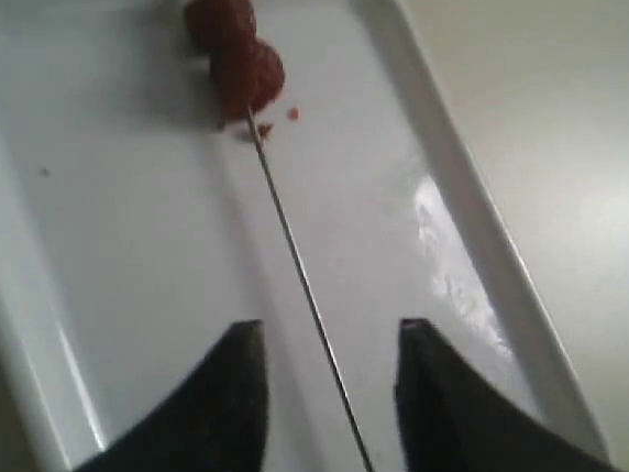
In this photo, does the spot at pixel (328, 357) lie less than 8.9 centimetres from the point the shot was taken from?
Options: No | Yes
No
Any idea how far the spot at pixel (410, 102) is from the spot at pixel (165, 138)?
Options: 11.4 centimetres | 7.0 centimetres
11.4 centimetres
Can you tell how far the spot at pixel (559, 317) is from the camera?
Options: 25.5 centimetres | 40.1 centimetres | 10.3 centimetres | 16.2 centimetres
25.5 centimetres
